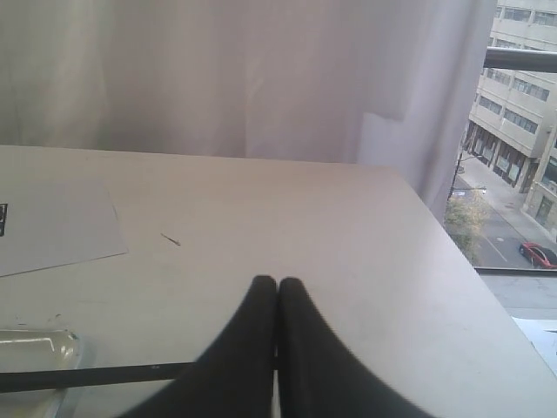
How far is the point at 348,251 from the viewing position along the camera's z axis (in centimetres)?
48.1

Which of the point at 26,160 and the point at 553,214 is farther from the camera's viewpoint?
the point at 553,214

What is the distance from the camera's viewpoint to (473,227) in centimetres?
192.5

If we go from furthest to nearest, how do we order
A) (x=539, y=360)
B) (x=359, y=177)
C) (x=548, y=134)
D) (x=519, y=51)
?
(x=548, y=134), (x=519, y=51), (x=359, y=177), (x=539, y=360)

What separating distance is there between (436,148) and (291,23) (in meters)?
0.330

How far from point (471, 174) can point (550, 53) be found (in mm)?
1235

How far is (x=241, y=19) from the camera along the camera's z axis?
0.642 m

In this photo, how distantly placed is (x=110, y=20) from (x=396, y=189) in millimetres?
489

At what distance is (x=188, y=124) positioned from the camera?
2.345 ft

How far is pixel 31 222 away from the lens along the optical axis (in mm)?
509

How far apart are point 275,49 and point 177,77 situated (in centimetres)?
15.9

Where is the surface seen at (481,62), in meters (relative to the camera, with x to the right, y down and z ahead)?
(0.322, -0.202, 0.683)

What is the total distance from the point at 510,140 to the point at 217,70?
65.95 inches

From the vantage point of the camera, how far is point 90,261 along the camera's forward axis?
1.461 ft

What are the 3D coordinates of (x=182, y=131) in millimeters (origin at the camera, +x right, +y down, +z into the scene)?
(-159, -98, 720)

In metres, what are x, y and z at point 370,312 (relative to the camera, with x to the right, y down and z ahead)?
(0.085, 0.112, 0.396)

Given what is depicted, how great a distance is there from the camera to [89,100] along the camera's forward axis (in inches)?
27.27

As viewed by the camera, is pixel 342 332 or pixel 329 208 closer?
pixel 342 332

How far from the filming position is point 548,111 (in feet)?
5.967

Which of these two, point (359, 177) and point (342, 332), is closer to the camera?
point (342, 332)

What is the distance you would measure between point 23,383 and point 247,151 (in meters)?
0.494

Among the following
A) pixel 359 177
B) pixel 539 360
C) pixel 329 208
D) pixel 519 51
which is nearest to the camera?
pixel 539 360

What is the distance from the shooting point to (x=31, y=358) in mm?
333
